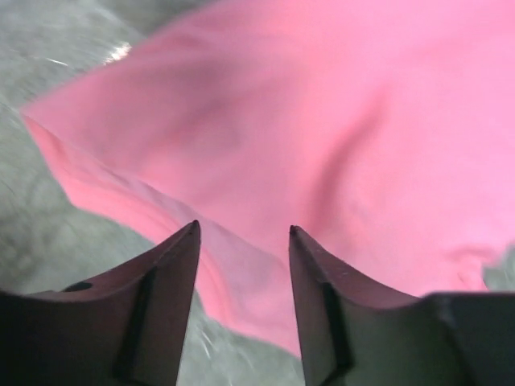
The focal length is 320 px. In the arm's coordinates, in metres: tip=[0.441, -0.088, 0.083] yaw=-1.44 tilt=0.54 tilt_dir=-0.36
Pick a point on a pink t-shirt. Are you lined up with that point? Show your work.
Pink t-shirt: pixel (352, 121)
Going straight down, the gripper lands at: (220, 181)
Error right in the picture ≈ 0.095 m
Error up in the picture ≈ 0.036 m
Picture right, in the arm's axes = (cos(yaw), sin(yaw)) = (cos(-1.44), sin(-1.44)) = (0.130, -0.991)
Picture up, in the arm's axes = (-sin(yaw), cos(yaw)) = (0.991, 0.130)
Move = error right × picture right + error up × picture up = 0.095 × (0.130, -0.991) + 0.036 × (0.991, 0.130) = (0.048, -0.089) m
Goal = tip + move = (0.441, -0.088) + (0.048, -0.089) = (0.489, -0.177) m
Length of the move = √(0.048² + (-0.089)²) = 0.101 m
Lined up (within 0.02 m)? 0.101 ≥ 0.02, so no
